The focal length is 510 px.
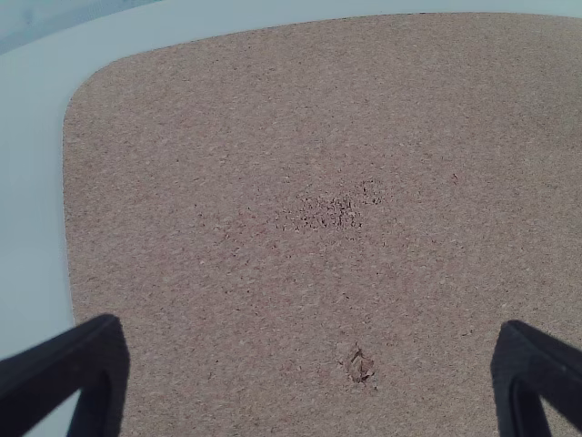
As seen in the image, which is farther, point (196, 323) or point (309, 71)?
point (309, 71)

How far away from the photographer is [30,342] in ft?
0.648

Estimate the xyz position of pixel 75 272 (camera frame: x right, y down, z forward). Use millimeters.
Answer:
(-111, 21, 209)

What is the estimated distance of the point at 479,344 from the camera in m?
0.211

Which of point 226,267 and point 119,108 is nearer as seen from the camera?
point 226,267

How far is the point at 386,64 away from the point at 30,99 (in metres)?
0.209

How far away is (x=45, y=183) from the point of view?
0.225 m

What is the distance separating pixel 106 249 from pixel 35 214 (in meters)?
0.050

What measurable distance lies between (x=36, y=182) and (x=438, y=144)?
211 mm

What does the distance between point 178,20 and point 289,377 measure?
0.211 meters

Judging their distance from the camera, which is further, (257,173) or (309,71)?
(309,71)

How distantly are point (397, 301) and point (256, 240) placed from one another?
0.067 meters

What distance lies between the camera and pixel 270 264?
21.7 centimetres

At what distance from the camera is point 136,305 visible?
0.207 meters

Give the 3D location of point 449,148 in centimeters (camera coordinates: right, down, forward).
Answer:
(6.9, -4.0, 24.6)

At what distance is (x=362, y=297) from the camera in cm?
21.5

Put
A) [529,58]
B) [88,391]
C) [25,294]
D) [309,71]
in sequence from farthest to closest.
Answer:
[529,58], [309,71], [25,294], [88,391]

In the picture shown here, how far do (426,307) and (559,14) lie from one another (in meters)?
0.256

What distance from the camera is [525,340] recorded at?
8.1cm

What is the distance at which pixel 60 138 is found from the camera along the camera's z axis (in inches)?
9.24

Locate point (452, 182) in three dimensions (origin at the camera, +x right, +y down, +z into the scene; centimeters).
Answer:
(6.8, -2.2, 23.9)

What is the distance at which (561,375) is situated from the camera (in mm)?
68

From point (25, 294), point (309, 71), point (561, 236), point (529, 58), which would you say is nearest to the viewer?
point (25, 294)
